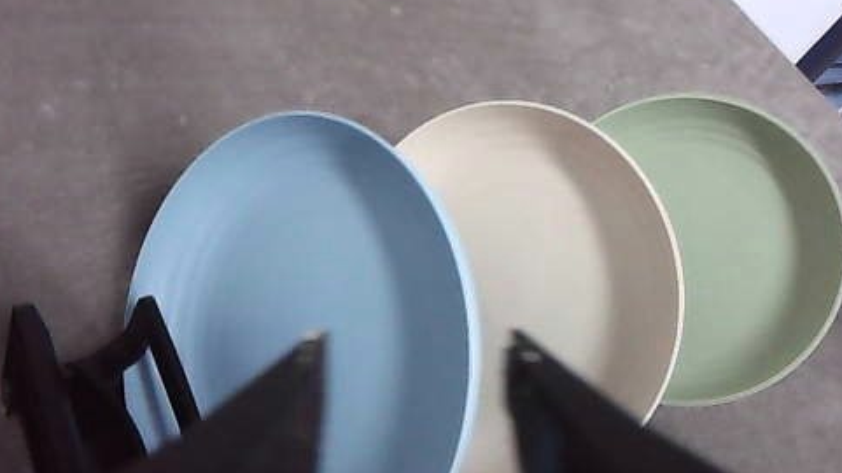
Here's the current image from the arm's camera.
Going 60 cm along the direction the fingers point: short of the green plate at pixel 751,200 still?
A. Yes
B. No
B
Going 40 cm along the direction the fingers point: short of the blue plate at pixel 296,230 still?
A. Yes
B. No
B
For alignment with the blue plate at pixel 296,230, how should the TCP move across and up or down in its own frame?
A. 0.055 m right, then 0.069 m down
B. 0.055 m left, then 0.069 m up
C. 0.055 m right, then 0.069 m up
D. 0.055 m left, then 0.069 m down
D
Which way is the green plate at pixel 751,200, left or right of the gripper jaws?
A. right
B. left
A
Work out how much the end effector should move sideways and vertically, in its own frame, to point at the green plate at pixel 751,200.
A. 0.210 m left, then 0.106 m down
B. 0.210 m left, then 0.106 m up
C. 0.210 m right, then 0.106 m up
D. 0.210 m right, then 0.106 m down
D
